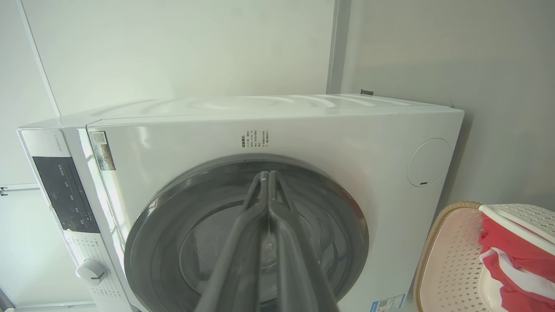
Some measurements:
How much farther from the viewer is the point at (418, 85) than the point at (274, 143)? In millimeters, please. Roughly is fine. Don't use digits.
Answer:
one hundred ninety-six millimetres
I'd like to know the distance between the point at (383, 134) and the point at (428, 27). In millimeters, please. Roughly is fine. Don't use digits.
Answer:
three hundred eighty-one millimetres
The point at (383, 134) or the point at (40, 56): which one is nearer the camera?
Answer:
the point at (383, 134)
